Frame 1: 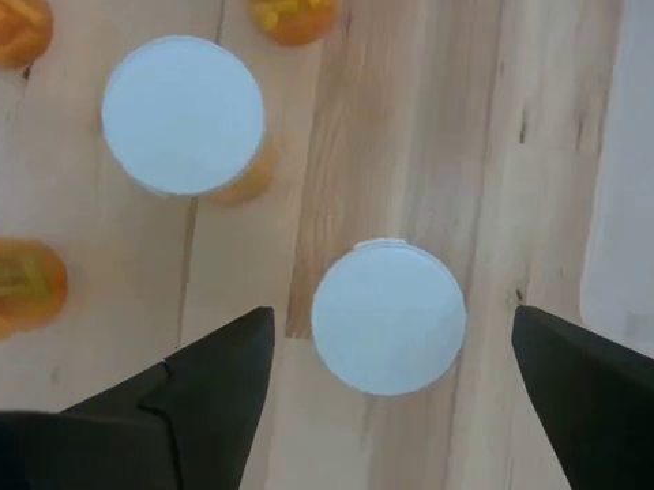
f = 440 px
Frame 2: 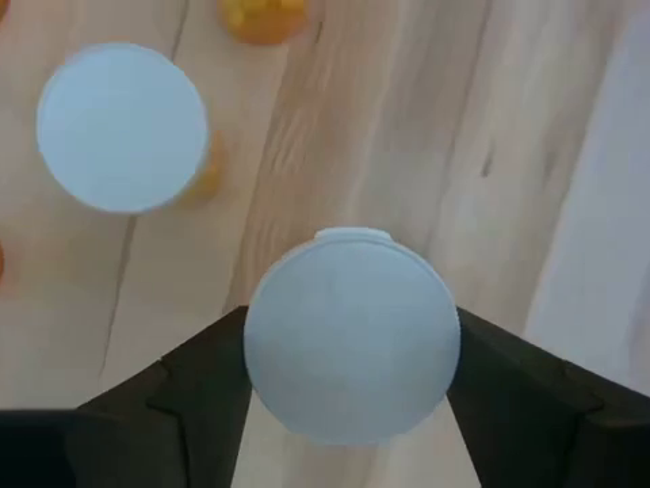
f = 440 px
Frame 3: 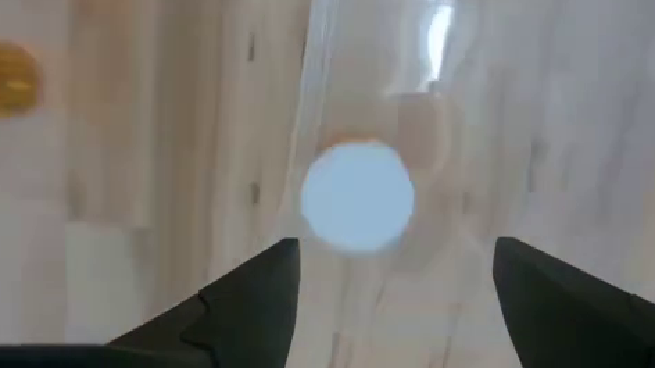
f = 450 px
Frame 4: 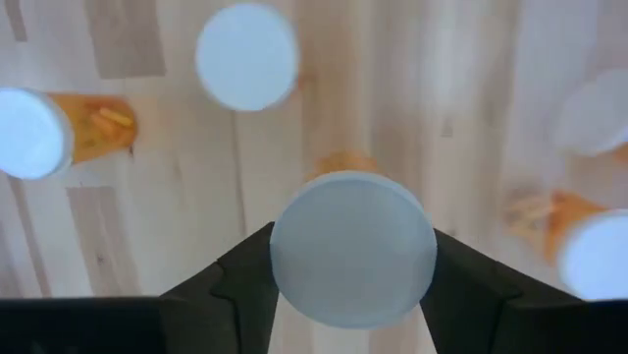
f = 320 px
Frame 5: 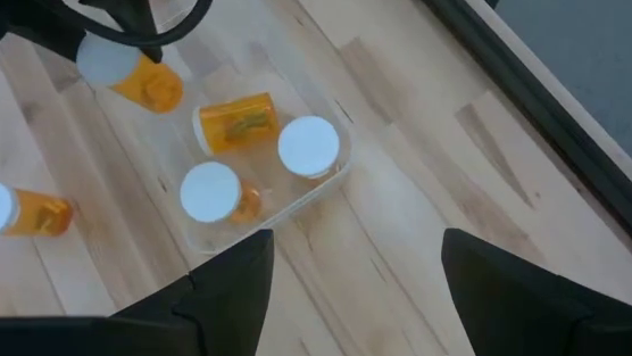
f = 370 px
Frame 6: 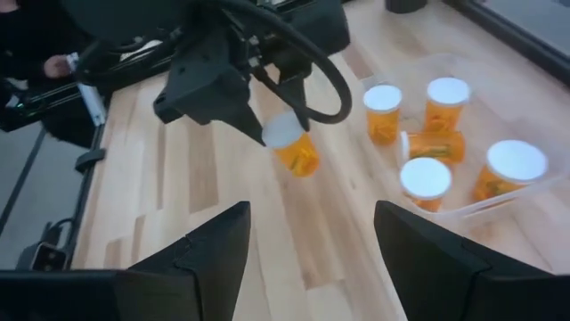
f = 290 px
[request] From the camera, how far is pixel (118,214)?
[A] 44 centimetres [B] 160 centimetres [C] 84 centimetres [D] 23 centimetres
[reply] A
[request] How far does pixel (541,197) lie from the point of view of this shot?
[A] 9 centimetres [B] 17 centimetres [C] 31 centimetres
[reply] C
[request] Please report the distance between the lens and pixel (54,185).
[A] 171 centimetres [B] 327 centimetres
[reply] A
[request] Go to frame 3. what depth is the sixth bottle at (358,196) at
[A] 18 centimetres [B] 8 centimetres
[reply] A
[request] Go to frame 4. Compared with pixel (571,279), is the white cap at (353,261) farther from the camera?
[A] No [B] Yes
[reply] A
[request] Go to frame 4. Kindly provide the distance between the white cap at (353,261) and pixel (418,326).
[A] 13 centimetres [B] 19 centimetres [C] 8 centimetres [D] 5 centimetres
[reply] B
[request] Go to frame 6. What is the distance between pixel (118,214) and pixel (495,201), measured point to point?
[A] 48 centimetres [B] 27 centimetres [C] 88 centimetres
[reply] A
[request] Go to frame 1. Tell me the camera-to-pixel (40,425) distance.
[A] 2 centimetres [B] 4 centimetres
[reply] B
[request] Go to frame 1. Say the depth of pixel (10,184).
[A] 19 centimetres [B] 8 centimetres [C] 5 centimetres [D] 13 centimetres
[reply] A
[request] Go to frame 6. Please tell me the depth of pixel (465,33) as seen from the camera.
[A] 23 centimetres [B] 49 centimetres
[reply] B
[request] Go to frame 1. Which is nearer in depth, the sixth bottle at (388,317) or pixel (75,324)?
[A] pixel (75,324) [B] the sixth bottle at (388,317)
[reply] B
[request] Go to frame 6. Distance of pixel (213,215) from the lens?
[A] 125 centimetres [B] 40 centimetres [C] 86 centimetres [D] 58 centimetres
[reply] B
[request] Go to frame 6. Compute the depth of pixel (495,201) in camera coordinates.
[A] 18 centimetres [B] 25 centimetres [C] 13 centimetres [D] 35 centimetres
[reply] B
